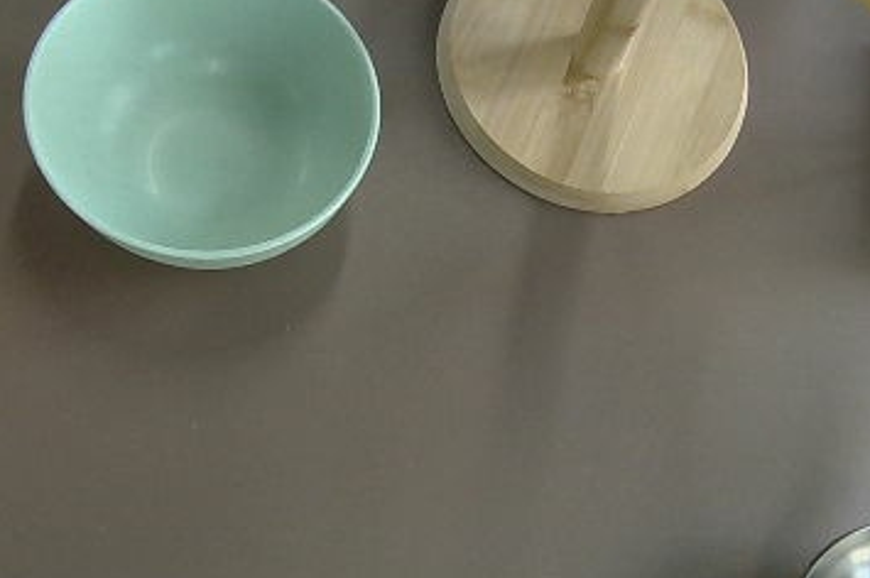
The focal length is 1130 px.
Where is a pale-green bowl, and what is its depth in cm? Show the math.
Position in the image: (199, 96)
Edge pixels: (59, 12), (344, 202)
Apparent size = √((344 − 59)² + (202 − 12)²) = 343 px
Actual size ≈ 13.5 cm
Distance from the camera = focal length × actual size / apparent size = 1130 × 13.5 / 343 = 44.5 cm
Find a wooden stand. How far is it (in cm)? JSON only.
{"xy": [591, 62], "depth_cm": 51.3}
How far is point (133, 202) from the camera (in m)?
0.464
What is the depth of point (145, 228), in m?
0.450
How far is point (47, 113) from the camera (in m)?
0.435
